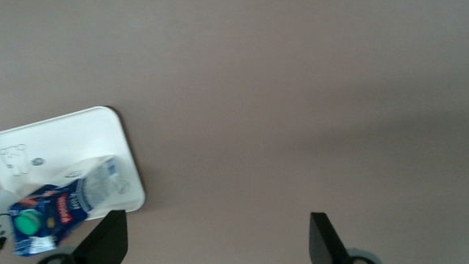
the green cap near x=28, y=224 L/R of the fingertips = left
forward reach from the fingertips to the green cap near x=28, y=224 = 252 mm
